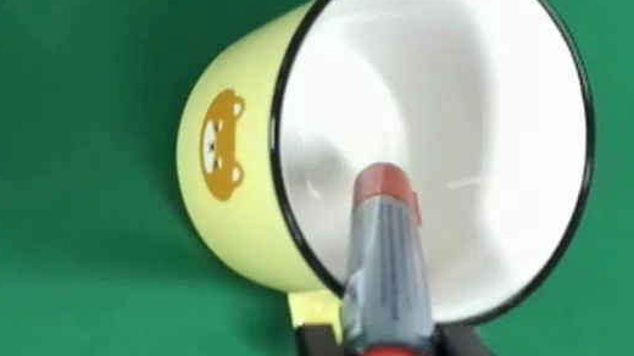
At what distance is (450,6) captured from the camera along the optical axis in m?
0.250

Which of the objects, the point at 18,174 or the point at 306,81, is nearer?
the point at 18,174

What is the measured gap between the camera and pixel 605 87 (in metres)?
0.370

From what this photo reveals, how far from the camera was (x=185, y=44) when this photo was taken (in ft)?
0.935

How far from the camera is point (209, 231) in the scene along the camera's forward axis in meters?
0.271

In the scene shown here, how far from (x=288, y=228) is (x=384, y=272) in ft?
0.107

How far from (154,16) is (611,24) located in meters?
0.188

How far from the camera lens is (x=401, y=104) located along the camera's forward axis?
29.7cm

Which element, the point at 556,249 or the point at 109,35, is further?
the point at 109,35

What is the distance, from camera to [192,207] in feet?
0.901

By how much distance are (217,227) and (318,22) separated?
0.071 meters

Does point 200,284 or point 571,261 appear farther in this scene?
point 571,261

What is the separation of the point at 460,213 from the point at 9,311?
5.38 inches

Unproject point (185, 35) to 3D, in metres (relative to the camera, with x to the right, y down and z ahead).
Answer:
(-0.042, -0.044, 0.285)

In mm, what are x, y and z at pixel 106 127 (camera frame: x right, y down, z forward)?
(-64, -15, 272)

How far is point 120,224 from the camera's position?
0.896ft

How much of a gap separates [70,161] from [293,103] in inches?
2.89

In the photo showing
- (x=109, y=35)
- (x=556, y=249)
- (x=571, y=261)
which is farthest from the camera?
(x=571, y=261)

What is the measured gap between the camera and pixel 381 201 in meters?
0.222

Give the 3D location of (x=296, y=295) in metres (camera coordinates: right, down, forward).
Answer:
(-0.007, 0.037, 0.282)

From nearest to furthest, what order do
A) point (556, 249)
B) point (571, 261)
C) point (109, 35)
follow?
1. point (556, 249)
2. point (109, 35)
3. point (571, 261)

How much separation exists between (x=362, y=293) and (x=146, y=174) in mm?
117

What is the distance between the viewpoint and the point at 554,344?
1.173 feet
